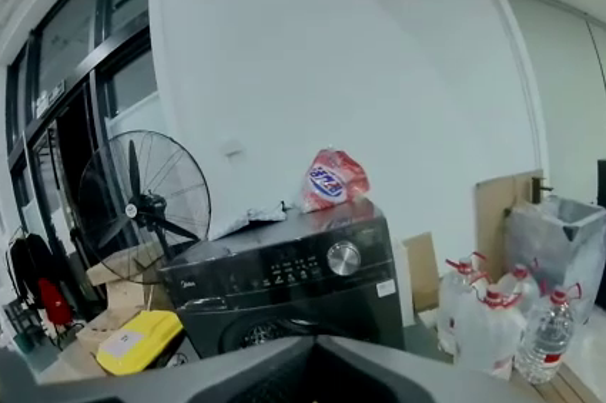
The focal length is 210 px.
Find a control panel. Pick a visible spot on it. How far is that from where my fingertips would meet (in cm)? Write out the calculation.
Where the fingertips would meet: at (298, 333), depth ≈ 10.7 cm
Control panel: at (293, 267), depth ≈ 44.6 cm
Ahead = object depth - fingertip depth = 44.6 - 10.7 = 33.9 cm
Right of the fingertips ≈ -3.2 cm
Down from the fingertips ≈ 2.1 cm
Distance = sqrt(ahead^2 + right^2 + down^2) = sqrt(33.9^2 + (-3.2)^2 + 2.1^2) = 34.1 cm
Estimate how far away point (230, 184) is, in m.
1.20
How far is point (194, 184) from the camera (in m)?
1.01
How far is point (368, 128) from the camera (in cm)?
108.6
